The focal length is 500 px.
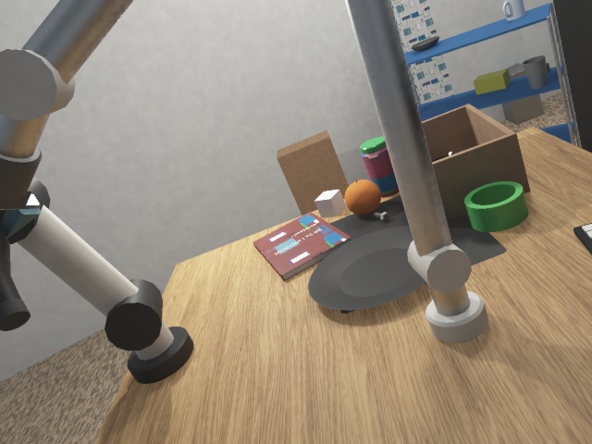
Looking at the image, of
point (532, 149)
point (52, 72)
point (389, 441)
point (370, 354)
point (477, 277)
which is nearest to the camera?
point (52, 72)

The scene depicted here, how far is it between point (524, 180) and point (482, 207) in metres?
0.140

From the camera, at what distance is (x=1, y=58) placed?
1.361ft

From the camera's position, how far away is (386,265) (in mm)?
900

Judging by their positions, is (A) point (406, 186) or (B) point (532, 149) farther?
(B) point (532, 149)

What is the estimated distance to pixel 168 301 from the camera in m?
1.151

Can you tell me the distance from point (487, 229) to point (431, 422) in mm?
414

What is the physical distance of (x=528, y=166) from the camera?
103.0 centimetres

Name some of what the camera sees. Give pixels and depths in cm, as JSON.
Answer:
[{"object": "jar", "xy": [379, 166], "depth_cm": 114.6}, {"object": "cube", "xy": [330, 203], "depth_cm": 119.1}, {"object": "plate", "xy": [366, 271], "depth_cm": 90.7}]

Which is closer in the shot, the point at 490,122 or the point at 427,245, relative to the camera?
the point at 427,245

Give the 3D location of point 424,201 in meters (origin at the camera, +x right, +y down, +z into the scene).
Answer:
(0.153, -0.025, 0.593)

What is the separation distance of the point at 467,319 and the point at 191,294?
0.674 m

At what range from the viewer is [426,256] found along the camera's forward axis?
0.622 meters

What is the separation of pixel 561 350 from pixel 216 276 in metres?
0.771

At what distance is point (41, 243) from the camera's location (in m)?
0.772

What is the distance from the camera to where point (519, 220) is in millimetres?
850

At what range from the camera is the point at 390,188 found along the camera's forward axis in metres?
1.167

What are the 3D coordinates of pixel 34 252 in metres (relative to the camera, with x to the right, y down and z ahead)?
(-0.412, 0.049, 0.780)
